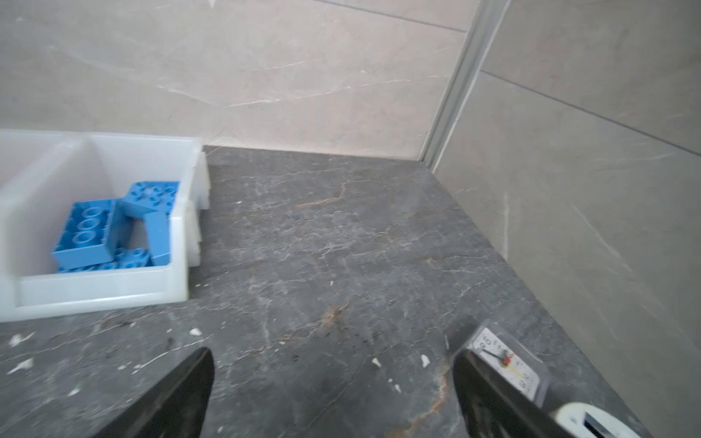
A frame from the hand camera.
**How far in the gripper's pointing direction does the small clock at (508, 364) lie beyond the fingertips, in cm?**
Estimated 7.5 cm.

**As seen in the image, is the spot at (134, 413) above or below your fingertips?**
In the image, the spot at (134, 413) is below the fingertips.

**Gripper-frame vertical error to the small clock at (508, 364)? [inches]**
It's 4.5 in down in the gripper's frame.

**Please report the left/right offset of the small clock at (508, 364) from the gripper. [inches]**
Around 6.0 in right.

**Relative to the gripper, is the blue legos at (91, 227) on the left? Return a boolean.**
True

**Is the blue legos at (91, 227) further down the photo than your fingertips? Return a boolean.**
False.

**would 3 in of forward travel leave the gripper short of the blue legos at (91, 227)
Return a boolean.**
True

